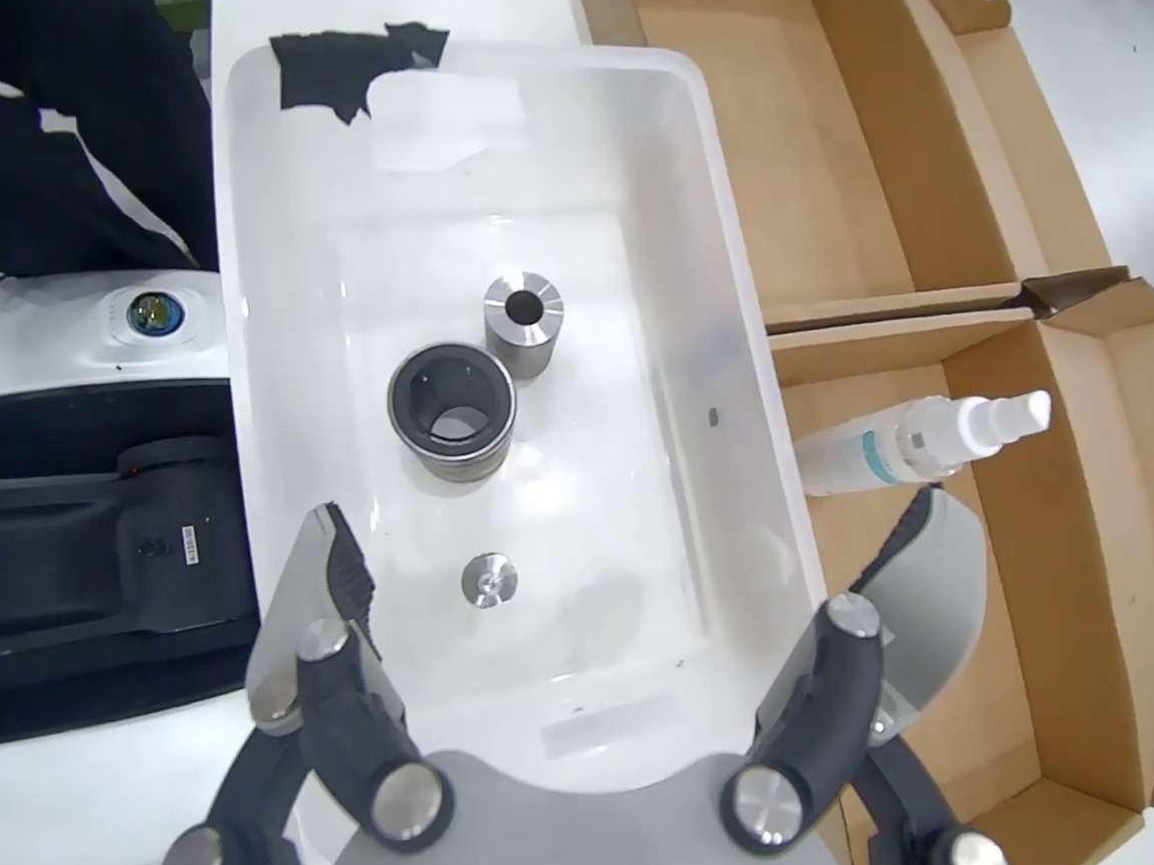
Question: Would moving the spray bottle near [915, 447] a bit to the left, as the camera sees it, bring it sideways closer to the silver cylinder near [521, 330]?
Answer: yes

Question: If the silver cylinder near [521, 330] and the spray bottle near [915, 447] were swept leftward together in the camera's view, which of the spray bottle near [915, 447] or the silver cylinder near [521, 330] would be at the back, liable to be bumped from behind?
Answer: the spray bottle

